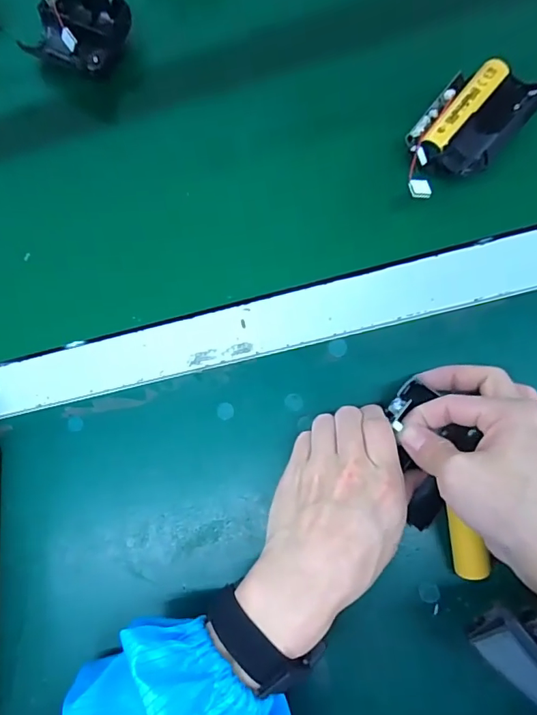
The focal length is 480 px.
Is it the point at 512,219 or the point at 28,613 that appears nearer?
the point at 28,613

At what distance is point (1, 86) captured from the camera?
477 millimetres

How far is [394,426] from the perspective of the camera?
1.000 ft

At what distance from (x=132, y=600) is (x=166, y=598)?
26 millimetres

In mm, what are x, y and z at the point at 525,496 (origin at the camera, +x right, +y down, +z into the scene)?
(128, 71, 240)

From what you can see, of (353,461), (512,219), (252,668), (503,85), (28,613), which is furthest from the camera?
(512,219)

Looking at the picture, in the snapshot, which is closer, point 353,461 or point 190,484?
point 353,461

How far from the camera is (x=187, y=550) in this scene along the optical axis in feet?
1.089

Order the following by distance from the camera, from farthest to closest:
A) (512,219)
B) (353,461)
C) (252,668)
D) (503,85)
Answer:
(512,219) → (503,85) → (353,461) → (252,668)

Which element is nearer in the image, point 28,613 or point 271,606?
point 271,606

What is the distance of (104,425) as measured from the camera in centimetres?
35.8

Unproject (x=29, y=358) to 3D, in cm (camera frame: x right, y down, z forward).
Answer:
(-19.3, 0.2, 37.8)

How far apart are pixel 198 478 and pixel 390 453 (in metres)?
0.141

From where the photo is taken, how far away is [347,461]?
0.938 ft

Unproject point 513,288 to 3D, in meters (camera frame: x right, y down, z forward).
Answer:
(0.171, -0.045, 0.358)

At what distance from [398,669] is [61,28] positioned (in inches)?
21.95

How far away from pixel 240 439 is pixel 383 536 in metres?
0.130

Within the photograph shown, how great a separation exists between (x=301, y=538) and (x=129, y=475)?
0.154m

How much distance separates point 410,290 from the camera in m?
0.366

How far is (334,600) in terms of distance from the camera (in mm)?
247

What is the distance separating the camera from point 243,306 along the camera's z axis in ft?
1.220

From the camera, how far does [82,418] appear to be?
0.361m

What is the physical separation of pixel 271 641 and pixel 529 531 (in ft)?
0.466
